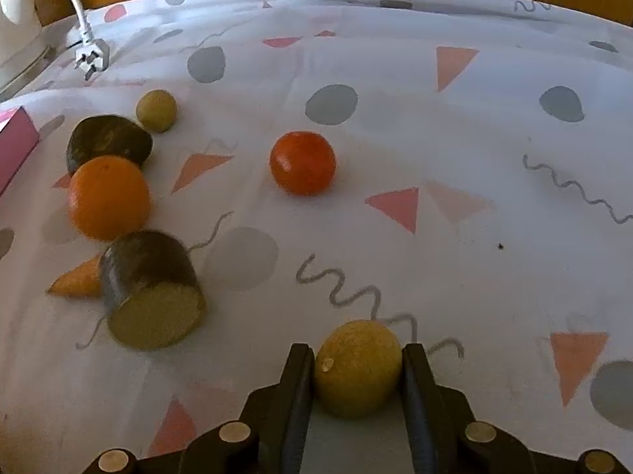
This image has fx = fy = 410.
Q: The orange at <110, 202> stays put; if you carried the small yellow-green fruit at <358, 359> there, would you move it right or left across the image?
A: left
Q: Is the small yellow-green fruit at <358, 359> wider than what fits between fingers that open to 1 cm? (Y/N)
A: Y
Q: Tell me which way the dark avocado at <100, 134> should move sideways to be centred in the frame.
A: right
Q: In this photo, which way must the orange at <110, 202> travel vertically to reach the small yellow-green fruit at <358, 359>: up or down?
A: down
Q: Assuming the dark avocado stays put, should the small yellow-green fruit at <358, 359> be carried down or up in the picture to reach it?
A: up
